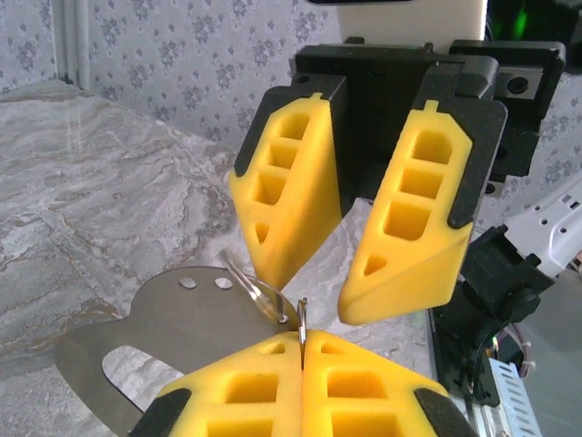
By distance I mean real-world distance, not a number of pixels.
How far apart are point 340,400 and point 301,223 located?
0.064 metres

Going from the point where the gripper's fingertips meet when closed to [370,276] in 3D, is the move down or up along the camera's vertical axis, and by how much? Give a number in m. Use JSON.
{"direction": "up", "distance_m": 0.020}

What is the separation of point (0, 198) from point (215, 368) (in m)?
0.466

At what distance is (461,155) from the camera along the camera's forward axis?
0.095m

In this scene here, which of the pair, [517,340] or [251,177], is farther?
[517,340]

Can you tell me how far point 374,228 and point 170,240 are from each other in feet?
1.258

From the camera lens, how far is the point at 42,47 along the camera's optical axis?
643 millimetres

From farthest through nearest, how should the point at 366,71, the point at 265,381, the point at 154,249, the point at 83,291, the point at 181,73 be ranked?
1. the point at 181,73
2. the point at 154,249
3. the point at 83,291
4. the point at 366,71
5. the point at 265,381

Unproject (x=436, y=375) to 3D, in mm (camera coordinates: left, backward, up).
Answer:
(-162, -407, -180)

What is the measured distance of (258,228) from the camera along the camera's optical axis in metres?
0.110

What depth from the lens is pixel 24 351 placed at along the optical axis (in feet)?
0.955

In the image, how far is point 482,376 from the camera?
419 mm

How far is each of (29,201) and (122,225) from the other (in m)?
0.106

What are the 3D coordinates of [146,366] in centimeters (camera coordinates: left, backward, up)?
(13.1, -31.3, -13.0)

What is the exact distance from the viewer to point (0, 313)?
30.8 cm

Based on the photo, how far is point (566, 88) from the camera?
0.577m

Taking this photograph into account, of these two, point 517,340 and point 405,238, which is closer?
point 405,238

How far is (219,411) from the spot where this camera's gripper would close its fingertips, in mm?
37

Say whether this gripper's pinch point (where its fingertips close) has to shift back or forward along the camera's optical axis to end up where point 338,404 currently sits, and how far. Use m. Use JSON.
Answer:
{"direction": "back", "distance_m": 0.033}

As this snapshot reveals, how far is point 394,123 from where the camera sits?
136 mm

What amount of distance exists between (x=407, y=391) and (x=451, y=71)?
0.094 m

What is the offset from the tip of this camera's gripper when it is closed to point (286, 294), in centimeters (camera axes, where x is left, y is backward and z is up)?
(1.2, -33.7, -5.6)

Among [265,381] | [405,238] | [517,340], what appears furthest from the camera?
[517,340]

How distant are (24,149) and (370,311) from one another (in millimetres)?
559

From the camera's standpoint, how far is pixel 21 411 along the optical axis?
0.855 feet

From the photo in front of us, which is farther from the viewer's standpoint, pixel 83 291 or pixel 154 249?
pixel 154 249

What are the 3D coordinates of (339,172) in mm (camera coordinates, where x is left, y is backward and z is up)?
(-17, -141, 18)
